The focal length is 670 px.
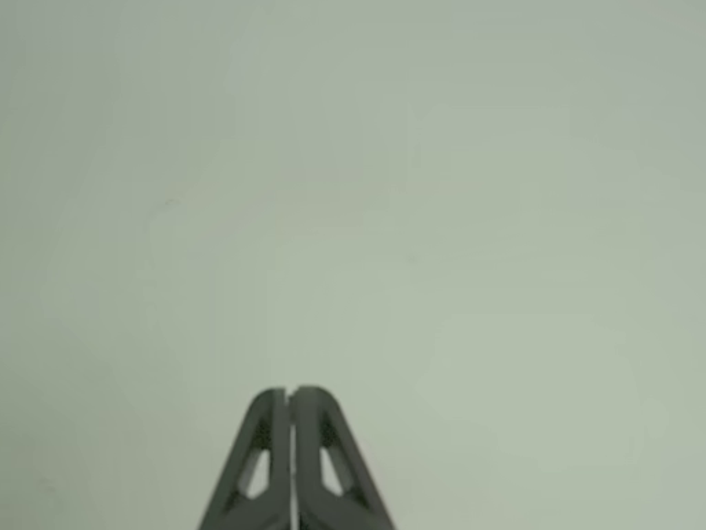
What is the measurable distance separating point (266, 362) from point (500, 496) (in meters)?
0.321

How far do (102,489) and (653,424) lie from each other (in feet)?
2.053

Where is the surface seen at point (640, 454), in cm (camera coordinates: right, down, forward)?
(32.2, 21.4, 76.1)

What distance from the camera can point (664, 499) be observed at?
785mm

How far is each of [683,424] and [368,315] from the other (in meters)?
0.370

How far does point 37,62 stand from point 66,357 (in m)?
0.290

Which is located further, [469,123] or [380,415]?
[380,415]

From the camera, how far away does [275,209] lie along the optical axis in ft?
2.087

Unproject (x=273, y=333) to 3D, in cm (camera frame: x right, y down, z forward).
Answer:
(-8.1, 7.1, 68.1)

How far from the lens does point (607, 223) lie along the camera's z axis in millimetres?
664

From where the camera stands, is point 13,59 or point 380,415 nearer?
point 13,59

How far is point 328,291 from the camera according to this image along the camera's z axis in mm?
669

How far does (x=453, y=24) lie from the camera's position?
0.593m

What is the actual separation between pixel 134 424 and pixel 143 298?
15.6 cm

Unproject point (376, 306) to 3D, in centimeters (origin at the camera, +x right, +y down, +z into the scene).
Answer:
(2.4, 4.3, 68.0)

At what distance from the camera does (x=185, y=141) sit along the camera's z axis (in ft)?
1.987

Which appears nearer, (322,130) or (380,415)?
(322,130)

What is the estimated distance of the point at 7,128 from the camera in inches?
23.11

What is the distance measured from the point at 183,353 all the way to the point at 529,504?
0.439 meters

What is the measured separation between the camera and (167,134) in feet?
1.977

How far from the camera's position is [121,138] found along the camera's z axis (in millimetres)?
600
